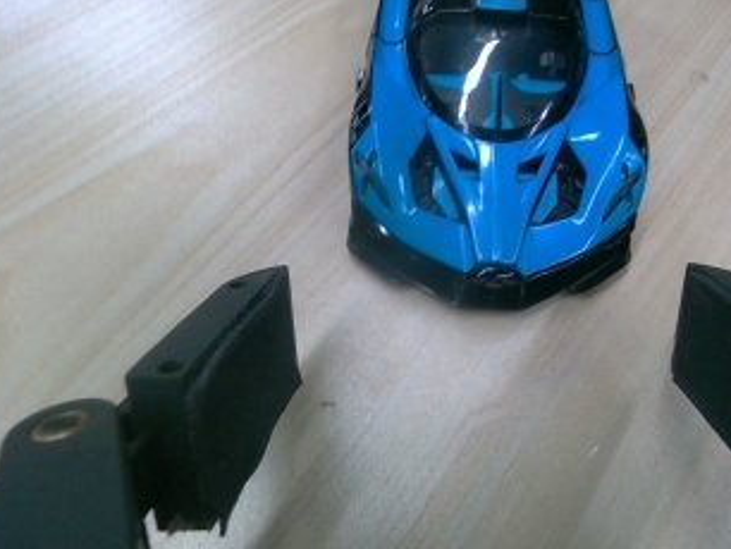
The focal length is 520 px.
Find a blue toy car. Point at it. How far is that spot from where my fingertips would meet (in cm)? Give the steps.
Where the fingertips would meet: at (479, 297), depth ~ 11.4 cm
Blue toy car: at (500, 149), depth ~ 11.8 cm
Forward = object depth - fingertip depth = 11.8 - 11.4 = 0.4 cm
Right of the fingertips ~ 0.5 cm
Down from the fingertips ~ -3.3 cm
Distance = sqrt(forward**2 + right**2 + down**2) = sqrt(0.4**2 + 0.5**2 + (-3.3)**2) = 3.4 cm
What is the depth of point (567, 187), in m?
0.12
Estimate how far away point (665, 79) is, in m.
0.16
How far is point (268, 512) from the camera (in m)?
0.10
